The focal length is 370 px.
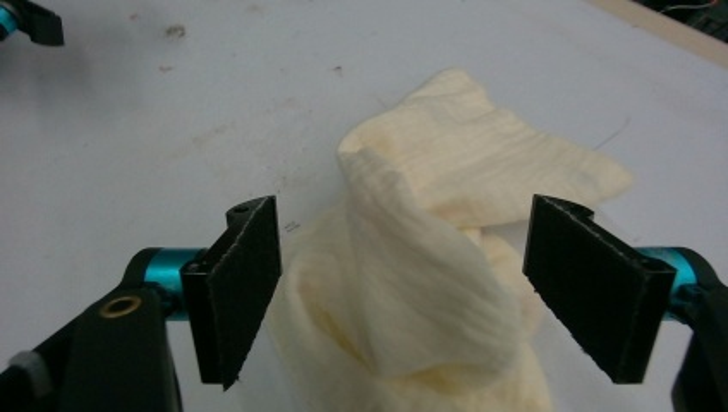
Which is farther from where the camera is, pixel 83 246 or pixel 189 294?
pixel 83 246

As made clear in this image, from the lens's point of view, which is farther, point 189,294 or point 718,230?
point 718,230

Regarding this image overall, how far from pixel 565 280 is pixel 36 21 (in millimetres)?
292

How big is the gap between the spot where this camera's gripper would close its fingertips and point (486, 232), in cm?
10.4

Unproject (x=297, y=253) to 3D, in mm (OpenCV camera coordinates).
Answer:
(-34, 25, 192)

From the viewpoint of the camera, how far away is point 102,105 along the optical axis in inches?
10.71

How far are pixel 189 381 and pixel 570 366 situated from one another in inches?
6.55

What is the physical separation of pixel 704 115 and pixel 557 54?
10.9 centimetres

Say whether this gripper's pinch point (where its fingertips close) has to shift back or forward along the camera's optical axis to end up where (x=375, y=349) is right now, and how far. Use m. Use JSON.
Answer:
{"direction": "forward", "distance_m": 0.038}

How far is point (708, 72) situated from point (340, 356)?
343 millimetres

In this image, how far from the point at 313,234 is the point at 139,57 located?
0.237 metres

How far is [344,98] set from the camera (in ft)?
0.890

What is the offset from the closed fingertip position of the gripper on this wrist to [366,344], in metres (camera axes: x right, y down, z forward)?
(-0.008, 0.053, 0.047)

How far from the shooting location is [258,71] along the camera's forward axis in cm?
29.3

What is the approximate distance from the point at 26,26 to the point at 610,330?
30.7 cm

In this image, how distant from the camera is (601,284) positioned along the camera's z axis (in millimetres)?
76

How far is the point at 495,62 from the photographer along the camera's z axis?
29.6 centimetres

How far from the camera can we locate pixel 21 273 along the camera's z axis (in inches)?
7.61

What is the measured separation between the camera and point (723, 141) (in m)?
0.242

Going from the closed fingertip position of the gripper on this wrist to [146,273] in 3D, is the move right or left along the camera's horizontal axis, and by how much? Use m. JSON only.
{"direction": "left", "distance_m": 0.050}

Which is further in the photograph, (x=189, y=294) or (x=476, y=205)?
(x=476, y=205)

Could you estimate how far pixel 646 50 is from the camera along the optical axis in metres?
0.303

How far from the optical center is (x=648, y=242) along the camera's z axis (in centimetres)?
19.9

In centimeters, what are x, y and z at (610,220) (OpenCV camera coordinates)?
(13.8, 0.8, 20.7)

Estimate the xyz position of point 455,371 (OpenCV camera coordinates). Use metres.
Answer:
(0.036, 0.065, 0.145)

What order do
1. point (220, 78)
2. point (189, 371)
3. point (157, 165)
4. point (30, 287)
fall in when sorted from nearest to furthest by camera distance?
point (189, 371) < point (30, 287) < point (157, 165) < point (220, 78)

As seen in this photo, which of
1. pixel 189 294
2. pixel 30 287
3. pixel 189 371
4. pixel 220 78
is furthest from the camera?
pixel 220 78
